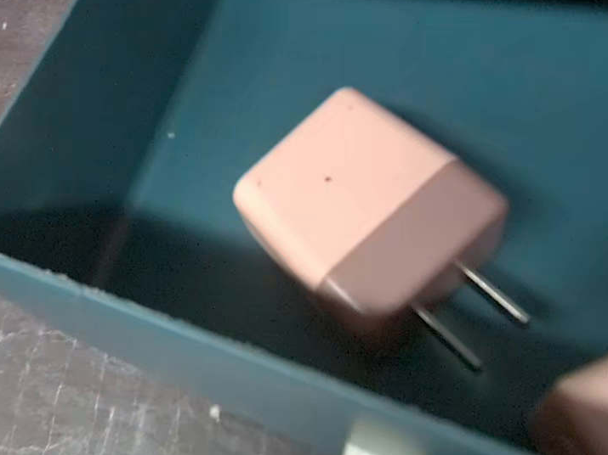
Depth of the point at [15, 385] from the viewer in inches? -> The distance from the camera to the point at [15, 385] is 9.1 in.
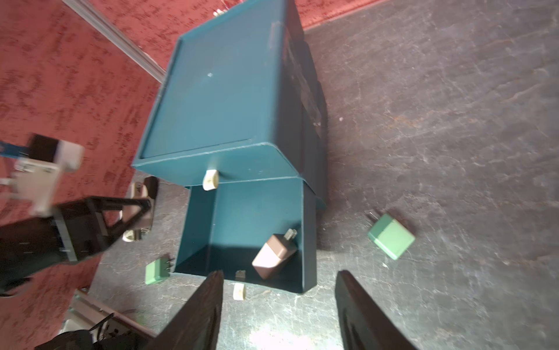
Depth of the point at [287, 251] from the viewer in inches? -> The distance from the camera to the point at [287, 251] is 8.9 in.
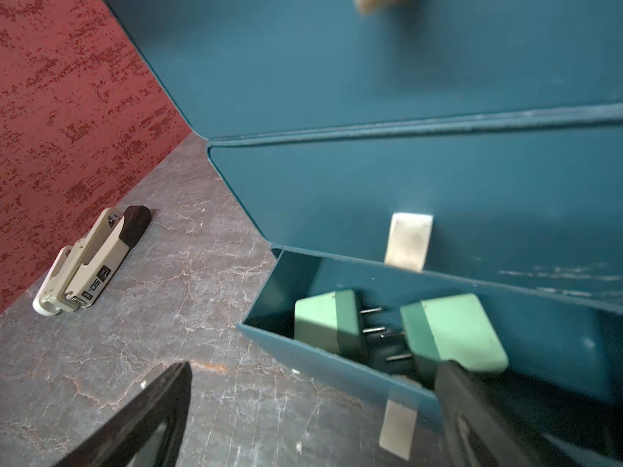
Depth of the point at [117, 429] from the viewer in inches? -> The distance from the camera to the point at [117, 429] is 2.6 in.
